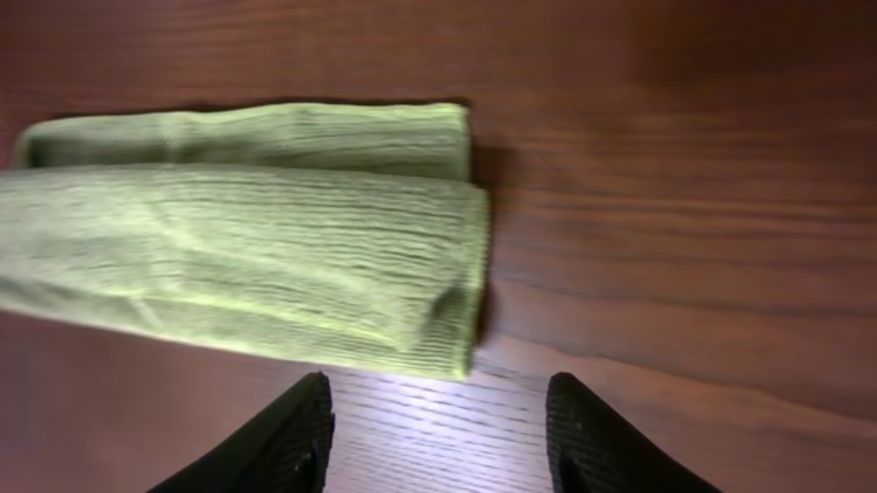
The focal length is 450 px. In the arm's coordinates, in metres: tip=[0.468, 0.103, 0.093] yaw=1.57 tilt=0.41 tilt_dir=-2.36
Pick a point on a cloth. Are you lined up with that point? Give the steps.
Cloth: pixel (266, 232)
Going straight down, the gripper lands at: (506, 293)
Gap right in the image ≈ -0.100 m
Gap up in the image ≈ 0.026 m
Image right, in the arm's axes = (cos(yaw), sin(yaw)) = (cos(1.57), sin(1.57)) = (0.001, 1.000)
Image up, in the arm's axes = (-sin(yaw), cos(yaw)) = (-1.000, 0.001)
Move = gap right * image right + gap up * image up = -0.100 * (0.001, 1.000) + 0.026 * (-1.000, 0.001) = (-0.026, -0.100) m
New position = tip + move = (0.468, 0.103) + (-0.026, -0.100) = (0.442, 0.003) m
Length of the move = sqrt((-0.026)^2 + (-0.100)^2) = 0.103 m
Lined up (within 0.02 m)? 0.103 >= 0.02, so no
